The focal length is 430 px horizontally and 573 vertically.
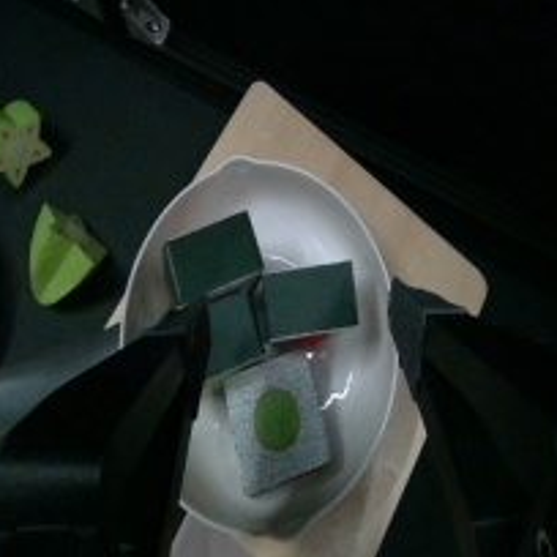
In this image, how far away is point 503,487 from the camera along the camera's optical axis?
4.18 inches

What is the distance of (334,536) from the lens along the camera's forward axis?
0.972 feet

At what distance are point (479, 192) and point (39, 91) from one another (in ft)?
1.48

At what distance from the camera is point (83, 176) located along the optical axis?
420 millimetres

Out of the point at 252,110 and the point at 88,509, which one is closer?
the point at 88,509

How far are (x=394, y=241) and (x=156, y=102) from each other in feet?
0.88

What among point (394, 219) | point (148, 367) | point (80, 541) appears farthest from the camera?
point (394, 219)

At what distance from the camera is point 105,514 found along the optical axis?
0.07 m

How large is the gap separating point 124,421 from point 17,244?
39.5 centimetres

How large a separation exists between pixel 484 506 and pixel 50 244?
358 mm

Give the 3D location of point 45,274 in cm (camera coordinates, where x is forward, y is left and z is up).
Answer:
(36.2, 19.8, 0.3)

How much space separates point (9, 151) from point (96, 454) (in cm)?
41.2

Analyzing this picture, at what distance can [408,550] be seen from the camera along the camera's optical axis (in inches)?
14.78

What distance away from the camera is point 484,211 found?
0.41 meters

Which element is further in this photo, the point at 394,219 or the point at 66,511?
the point at 394,219

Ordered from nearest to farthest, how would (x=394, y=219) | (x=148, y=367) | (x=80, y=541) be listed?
(x=80, y=541) < (x=148, y=367) < (x=394, y=219)

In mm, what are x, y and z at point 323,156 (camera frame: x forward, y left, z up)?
(339, -36, 73)

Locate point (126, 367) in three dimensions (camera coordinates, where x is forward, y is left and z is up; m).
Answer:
(0.097, 0.034, -0.015)

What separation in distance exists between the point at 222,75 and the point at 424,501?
360 mm

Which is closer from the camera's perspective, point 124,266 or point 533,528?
point 533,528

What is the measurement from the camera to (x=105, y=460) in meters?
0.07

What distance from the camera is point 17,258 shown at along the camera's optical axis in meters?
0.40

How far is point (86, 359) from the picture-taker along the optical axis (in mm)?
315
